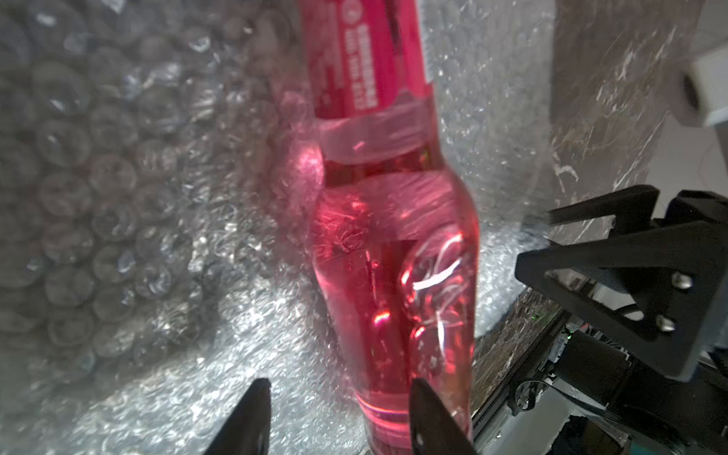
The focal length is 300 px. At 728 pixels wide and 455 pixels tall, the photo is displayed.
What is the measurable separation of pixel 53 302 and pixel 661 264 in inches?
8.89

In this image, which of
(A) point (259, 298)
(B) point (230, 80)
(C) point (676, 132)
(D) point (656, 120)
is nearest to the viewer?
(B) point (230, 80)

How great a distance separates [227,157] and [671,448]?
0.437 m

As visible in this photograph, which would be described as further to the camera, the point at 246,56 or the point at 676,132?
the point at 676,132

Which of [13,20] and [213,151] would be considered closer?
[13,20]

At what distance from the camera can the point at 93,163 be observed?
0.217 feet

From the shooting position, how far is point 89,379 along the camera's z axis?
7.9 centimetres

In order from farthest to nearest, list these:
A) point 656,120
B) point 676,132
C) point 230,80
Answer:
point 676,132, point 656,120, point 230,80

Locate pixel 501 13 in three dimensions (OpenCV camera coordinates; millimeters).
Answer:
(64, -96, 147)

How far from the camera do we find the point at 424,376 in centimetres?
10.5

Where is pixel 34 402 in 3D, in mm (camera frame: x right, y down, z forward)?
(-88, 44, 72)

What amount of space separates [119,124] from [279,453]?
0.147m

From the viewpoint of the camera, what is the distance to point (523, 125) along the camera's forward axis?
0.194 meters

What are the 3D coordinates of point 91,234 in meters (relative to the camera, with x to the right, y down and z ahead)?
(-0.069, 0.002, 0.070)

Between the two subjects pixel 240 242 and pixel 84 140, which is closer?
pixel 84 140

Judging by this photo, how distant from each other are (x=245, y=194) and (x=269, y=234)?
0.054ft

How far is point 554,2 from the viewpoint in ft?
0.571

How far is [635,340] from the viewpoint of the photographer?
6.31 inches

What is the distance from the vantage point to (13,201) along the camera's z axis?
2.32 inches

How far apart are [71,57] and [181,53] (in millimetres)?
22

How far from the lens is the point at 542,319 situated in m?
0.367

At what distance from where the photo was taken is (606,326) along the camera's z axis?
0.167 m
